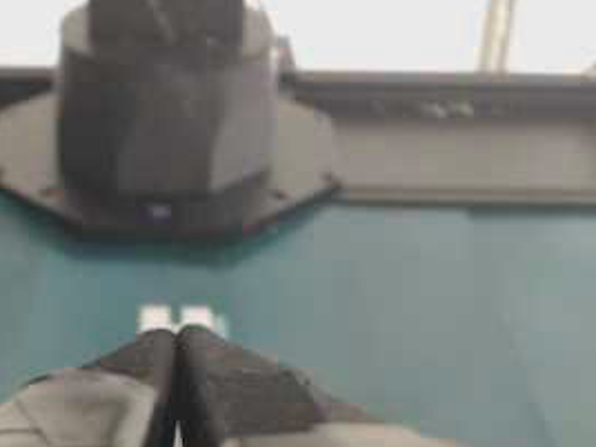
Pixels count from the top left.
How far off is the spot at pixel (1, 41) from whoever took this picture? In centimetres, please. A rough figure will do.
Approx. 121 cm.

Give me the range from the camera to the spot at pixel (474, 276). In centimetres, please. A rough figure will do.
Approx. 76 cm.

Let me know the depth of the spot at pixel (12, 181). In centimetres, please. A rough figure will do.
Approx. 82 cm.

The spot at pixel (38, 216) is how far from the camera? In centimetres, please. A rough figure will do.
Approx. 80 cm.

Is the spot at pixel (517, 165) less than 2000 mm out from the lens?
Yes.

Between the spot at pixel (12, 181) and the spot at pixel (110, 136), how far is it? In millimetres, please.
Approx. 74 mm.

